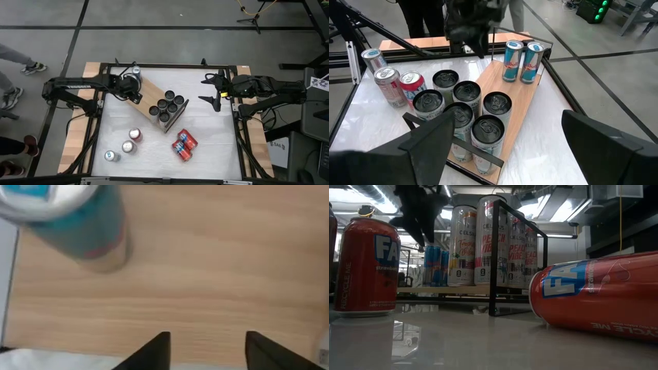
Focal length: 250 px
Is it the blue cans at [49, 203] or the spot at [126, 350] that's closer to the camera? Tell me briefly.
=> I'd say the blue cans at [49, 203].
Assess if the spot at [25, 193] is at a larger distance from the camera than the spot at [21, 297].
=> No.
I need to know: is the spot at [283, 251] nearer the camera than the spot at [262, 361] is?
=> No.
